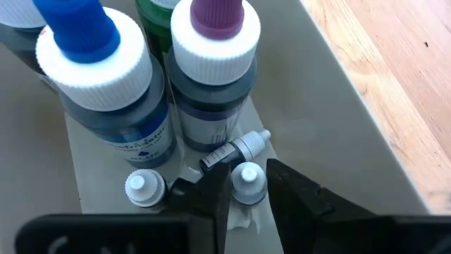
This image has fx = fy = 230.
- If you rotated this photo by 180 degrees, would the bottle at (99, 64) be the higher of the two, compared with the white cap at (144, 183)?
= no
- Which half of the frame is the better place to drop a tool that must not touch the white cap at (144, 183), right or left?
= right
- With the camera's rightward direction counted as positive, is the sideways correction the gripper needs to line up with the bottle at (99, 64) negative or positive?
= negative
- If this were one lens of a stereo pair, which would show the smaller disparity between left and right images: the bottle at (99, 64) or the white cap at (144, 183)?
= the white cap
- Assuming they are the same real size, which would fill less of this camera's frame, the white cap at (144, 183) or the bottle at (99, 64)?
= the white cap
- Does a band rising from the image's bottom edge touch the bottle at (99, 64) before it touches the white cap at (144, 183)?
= no
